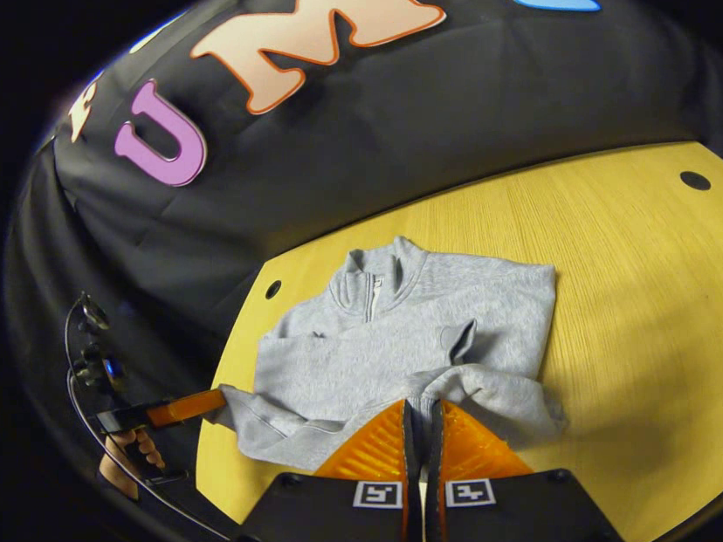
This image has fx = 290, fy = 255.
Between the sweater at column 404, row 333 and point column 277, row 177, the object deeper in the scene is point column 277, row 177.
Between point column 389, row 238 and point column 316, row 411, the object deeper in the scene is point column 389, row 238.
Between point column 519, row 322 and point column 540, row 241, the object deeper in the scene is point column 540, row 241.
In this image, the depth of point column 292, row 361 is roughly 15.8 inches.
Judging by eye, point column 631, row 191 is 9.3 inches from the camera.
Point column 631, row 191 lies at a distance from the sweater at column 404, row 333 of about 15.2 inches.
